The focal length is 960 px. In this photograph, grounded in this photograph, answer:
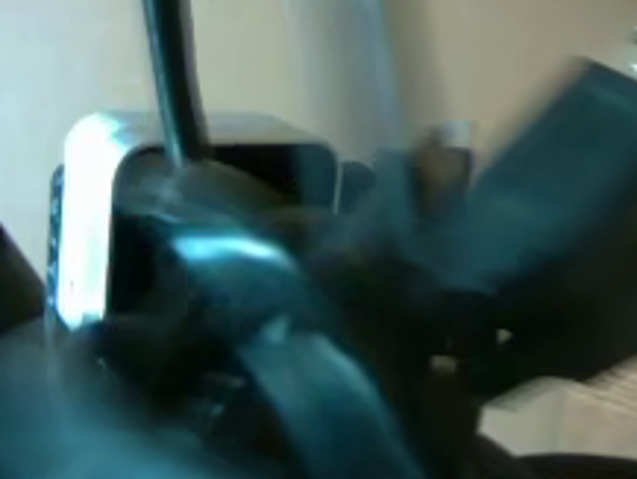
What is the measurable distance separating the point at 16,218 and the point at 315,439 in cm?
89.5

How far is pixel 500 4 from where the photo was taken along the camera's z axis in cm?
98.2

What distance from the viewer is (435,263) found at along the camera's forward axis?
125 millimetres

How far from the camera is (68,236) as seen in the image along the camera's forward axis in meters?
0.18

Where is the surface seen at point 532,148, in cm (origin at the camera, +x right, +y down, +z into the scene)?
(2.7, -1.1, 11.8)

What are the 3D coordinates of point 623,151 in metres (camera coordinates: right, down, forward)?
(0.036, -0.010, 0.110)

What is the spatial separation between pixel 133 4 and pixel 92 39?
0.05 metres

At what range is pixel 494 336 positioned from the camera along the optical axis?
13.1cm

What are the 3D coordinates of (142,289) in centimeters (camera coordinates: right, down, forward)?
(-2.8, 0.8, 17.0)

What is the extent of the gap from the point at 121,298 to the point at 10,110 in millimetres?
862

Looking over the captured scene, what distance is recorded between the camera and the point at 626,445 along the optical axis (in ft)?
2.47

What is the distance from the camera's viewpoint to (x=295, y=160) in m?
0.18

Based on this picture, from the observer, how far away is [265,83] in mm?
984

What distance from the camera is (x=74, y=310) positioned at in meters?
0.18

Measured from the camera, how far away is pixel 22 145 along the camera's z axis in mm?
984
